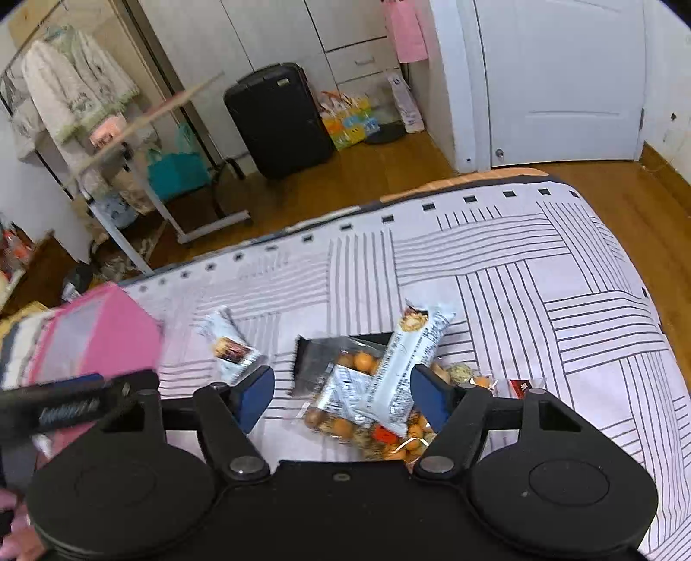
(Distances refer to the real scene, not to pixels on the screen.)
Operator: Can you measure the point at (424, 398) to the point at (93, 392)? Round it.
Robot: about 17 cm
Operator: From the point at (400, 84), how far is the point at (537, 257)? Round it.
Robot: about 139 cm
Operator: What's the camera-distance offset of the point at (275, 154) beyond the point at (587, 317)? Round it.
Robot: about 116 cm
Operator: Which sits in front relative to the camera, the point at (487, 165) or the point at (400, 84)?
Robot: the point at (487, 165)
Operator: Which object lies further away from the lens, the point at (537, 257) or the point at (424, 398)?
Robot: the point at (537, 257)
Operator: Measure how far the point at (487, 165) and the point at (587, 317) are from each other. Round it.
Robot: about 108 cm
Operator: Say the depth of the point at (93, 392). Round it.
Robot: about 14 cm
